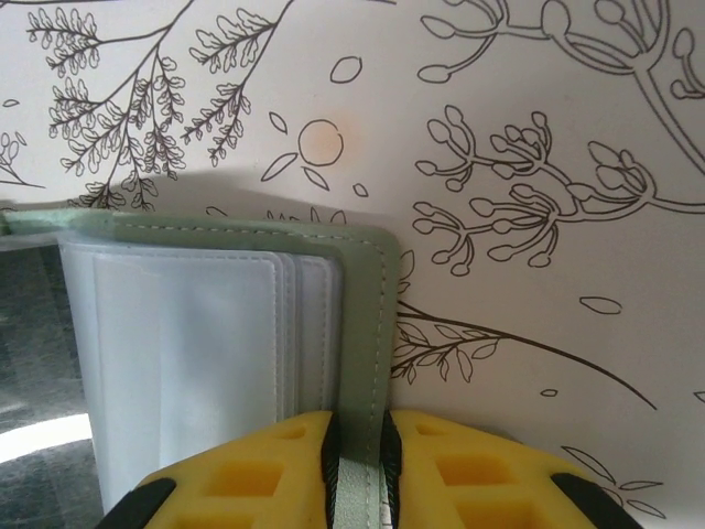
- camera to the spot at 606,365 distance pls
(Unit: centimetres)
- About 7.8 centimetres.
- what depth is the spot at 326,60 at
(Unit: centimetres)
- Close to 7.8 centimetres.
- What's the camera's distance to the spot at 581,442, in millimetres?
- The camera is 83 millimetres from the spot at 581,442.
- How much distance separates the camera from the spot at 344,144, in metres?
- Maybe 0.081 metres.
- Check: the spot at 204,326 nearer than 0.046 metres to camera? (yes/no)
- No.
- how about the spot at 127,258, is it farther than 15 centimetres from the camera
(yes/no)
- No.
